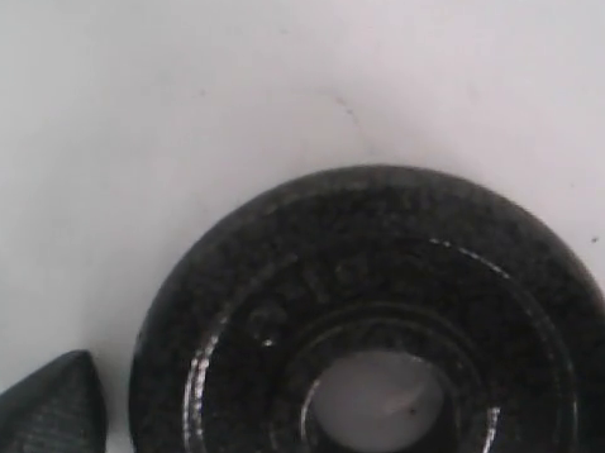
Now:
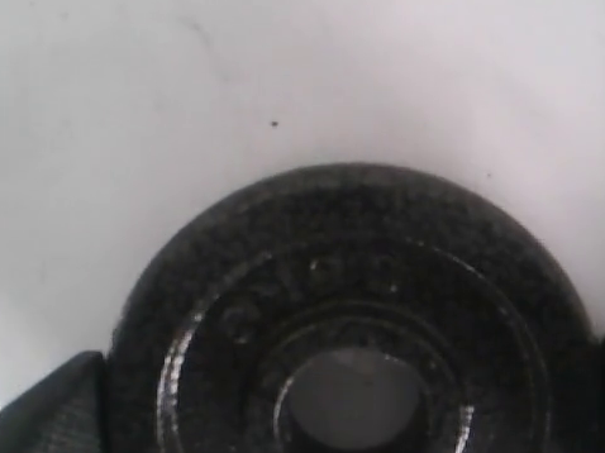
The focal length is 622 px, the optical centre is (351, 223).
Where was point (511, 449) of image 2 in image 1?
moved
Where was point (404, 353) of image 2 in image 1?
moved
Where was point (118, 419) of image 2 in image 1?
moved
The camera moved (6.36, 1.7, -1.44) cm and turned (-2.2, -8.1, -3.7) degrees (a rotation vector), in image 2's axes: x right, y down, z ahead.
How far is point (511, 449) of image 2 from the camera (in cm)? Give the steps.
In image 1: it moved, so can't triangulate
Depth ≈ 10.2 cm
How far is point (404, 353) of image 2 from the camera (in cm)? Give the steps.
In image 1: it moved, so can't triangulate
Depth ≈ 9.9 cm
